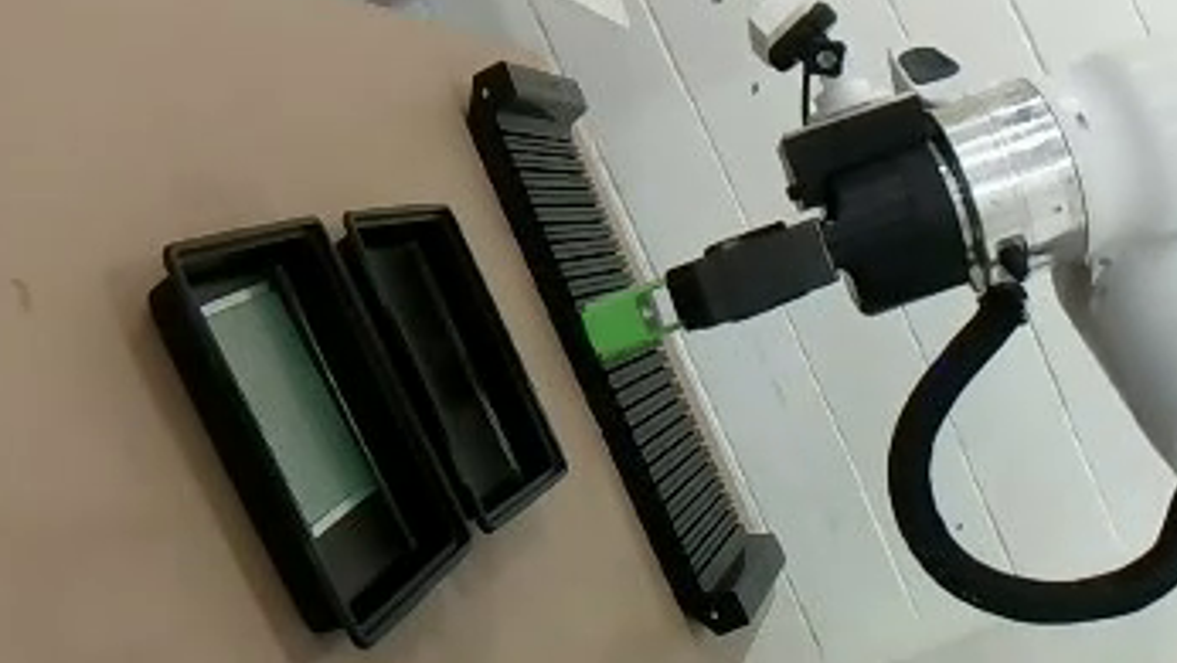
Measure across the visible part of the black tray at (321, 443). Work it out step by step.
True size ≈ 18.9 cm
Edges: (219, 236), (406, 610)
Size in pixels = √((406 − 219)² + (610 − 236)²) = 418 px
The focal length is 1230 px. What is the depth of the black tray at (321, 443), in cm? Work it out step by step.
Depth = focal length × true size ÷ size in pixels = 1230 × 18.9 ÷ 418 = 55.6 cm
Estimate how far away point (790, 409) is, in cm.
216.4
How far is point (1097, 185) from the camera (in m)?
0.516
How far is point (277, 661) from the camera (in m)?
0.485
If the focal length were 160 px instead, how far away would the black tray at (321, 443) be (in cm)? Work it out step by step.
Depth = focal length × true size ÷ size in pixels = 160 × 18.9 ÷ 418 = 7.2 cm
